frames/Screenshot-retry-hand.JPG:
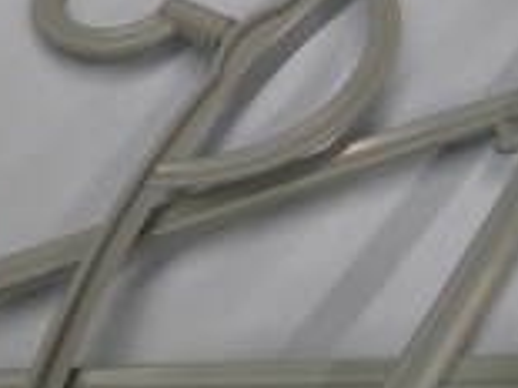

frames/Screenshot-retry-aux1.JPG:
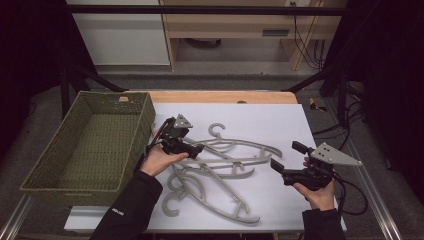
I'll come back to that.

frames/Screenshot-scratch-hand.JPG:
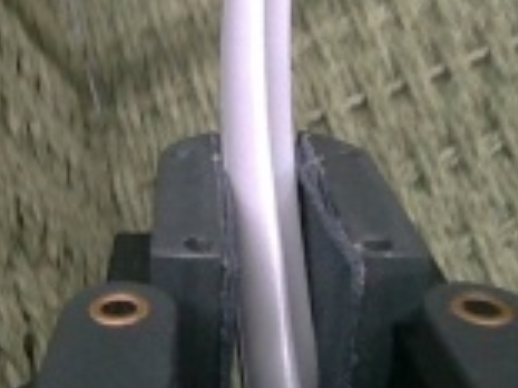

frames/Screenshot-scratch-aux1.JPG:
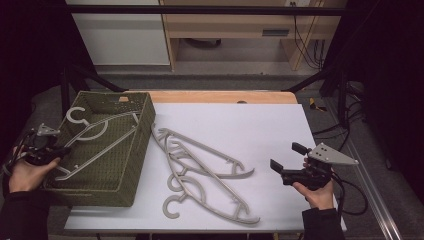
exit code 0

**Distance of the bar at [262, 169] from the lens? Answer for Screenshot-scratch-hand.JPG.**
I'd say 0.094 m.

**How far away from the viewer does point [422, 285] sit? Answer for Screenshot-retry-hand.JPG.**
The camera is 0.222 m from point [422, 285].

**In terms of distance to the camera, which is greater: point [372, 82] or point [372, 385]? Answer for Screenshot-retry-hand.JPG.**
Point [372, 82] sits farther back.

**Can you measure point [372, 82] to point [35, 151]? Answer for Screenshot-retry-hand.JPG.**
Approximately 0.113 m.

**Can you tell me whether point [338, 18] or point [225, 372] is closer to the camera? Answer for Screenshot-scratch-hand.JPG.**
Point [225, 372] is closer to the camera.

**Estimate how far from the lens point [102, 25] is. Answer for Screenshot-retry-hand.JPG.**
0.259 m or so.

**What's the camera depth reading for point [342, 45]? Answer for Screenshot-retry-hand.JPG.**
The depth is 0.258 m.

